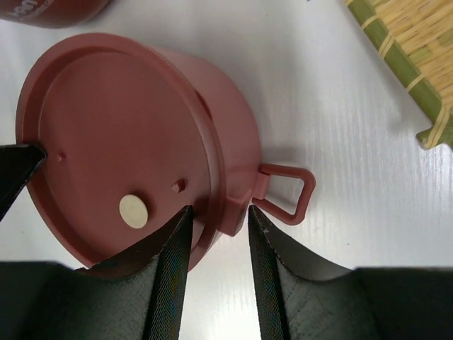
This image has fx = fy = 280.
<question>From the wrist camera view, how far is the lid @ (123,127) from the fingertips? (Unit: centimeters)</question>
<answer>6.9</answer>
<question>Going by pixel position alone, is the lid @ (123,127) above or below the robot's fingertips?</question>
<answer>above</answer>
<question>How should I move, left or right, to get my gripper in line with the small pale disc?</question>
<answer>left</answer>
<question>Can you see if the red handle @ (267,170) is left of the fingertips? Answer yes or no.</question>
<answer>no</answer>
